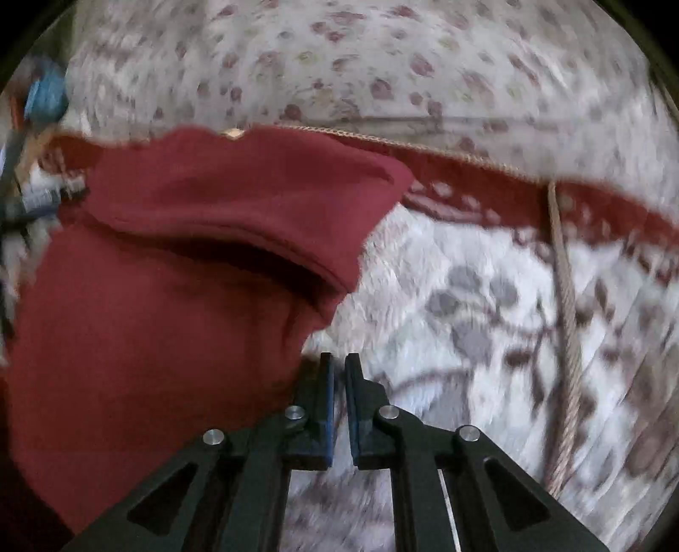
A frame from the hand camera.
<question>Please determine how far apart point (158, 288) and the blanket at (488, 340) are. Give it in inches. Answer in JSON.</question>
<answer>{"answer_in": 8.1}</answer>
<question>Please determine how far apart point (352, 191) and point (346, 117) are. Give it in inches. Answer in JSON.</question>
<answer>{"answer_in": 7.4}</answer>
<question>Please determine how far apart point (443, 336) and point (270, 377) are. Give it in inches. Answer in JSON.</question>
<answer>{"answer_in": 3.7}</answer>
<question>Please determine how far apart point (482, 148) and point (410, 125) are. Give it in inches. Answer in JSON.</question>
<answer>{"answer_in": 3.6}</answer>
<question>For the blanket at (488, 340) and point (270, 377), how much farther from the camera is the first? Give it in inches. Answer in JSON.</question>
<answer>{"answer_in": 0.9}</answer>
<question>Estimate depth: point (410, 125). Give it in inches. Answer in JSON.</question>
<answer>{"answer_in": 10.0}</answer>
